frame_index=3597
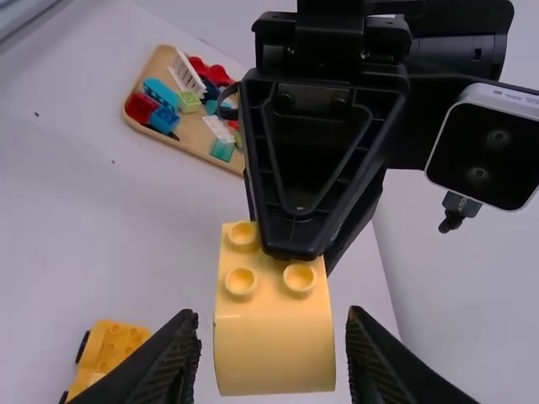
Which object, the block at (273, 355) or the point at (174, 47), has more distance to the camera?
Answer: the point at (174, 47)
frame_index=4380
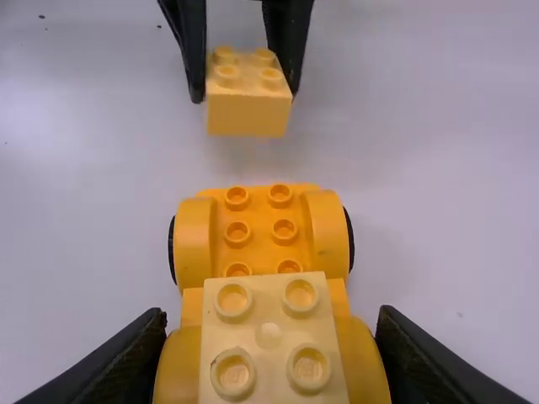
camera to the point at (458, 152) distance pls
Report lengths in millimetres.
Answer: about 169 millimetres
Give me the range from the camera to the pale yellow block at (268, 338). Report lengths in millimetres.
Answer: about 76 millimetres
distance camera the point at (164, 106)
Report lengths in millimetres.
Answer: about 199 millimetres
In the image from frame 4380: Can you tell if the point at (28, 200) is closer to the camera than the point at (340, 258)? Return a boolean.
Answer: false
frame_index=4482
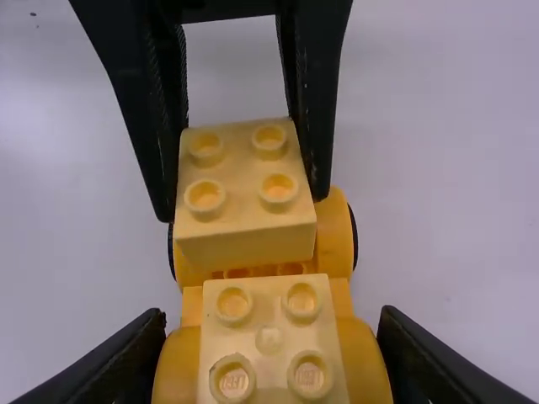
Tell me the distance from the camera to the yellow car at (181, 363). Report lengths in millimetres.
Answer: about 76 millimetres
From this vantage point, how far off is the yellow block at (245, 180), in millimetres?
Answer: about 90 millimetres
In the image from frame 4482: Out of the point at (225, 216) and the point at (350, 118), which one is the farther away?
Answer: the point at (350, 118)
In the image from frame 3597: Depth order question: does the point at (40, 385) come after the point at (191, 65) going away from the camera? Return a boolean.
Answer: false
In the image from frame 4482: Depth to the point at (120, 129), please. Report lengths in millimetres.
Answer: about 185 millimetres
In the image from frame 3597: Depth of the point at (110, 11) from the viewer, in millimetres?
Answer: about 620 millimetres
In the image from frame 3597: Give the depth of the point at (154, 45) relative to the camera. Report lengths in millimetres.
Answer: about 635 millimetres
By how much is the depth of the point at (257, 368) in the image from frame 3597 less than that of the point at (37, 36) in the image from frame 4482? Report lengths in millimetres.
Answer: 170 millimetres
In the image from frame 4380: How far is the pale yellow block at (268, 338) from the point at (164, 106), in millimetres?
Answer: about 165 millimetres
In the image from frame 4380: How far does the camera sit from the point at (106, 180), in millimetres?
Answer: about 162 millimetres
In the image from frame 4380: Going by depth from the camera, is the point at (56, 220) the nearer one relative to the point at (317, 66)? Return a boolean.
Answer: true
